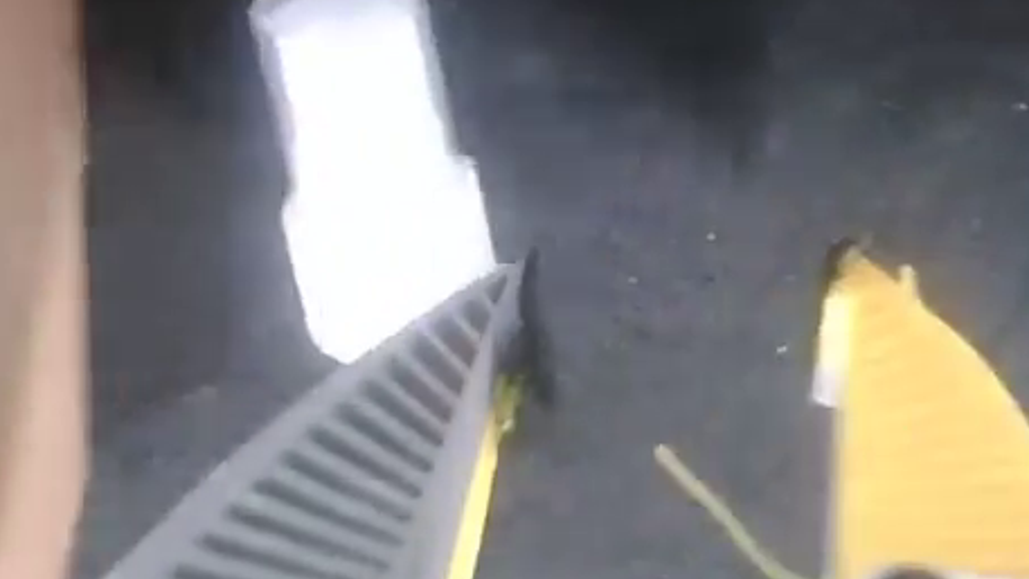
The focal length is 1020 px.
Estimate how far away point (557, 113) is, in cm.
14.2
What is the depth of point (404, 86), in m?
0.135
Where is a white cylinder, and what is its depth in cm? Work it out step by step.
Pixel: (386, 228)
Opposite edges: (291, 176), (452, 133)
Span in pixels = sqrt((452 - 291)^2 + (176 - 133)^2) = 167 px
Actual span: about 2.2 cm
Depth = focal length * actual span / span in pixels = 1020 * 2.2 / 167 = 13.4 cm
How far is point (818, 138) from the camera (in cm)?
15.2
